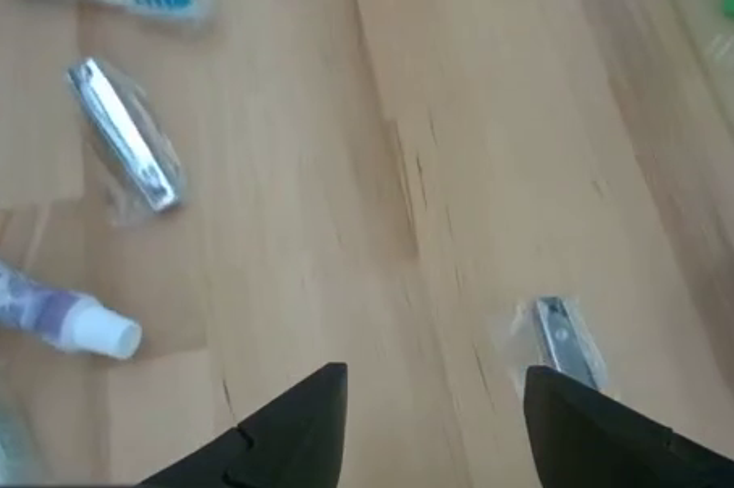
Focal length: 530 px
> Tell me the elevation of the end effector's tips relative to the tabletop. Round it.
roughly 10 centimeters
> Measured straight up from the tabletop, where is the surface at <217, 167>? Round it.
roughly 0 centimeters
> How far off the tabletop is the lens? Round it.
roughly 21 centimeters
